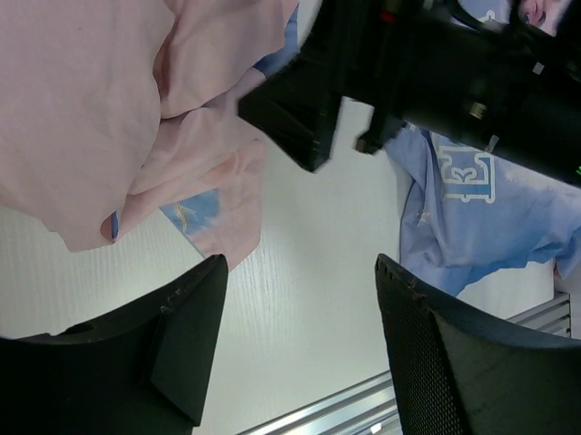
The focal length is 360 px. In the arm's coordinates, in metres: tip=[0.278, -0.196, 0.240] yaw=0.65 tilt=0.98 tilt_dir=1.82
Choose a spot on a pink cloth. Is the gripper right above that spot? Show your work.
Pink cloth: at (93, 72)
Spot straight below the gripper: (186, 238)
Offset right in the image ~ -0.076 m
Offset up in the image ~ 0.104 m
Image right, in the arm's axes = (cos(yaw), sin(yaw)) = (cos(0.65), sin(0.65)) = (0.796, 0.605)
Image up, in the arm's axes = (-sin(yaw), cos(yaw)) = (-0.605, 0.796)
Move = offset right * image right + offset up * image up = -0.076 * (0.796, 0.605) + 0.104 * (-0.605, 0.796) = (-0.123, 0.037) m
Target = tip + move = (0.278, -0.196) + (-0.123, 0.037) = (0.155, -0.159) m
Distance to move = sqrt((-0.123)**2 + 0.037**2) = 0.128 m
Lined up (within 0.02 m)? 0.128 >= 0.02, so no
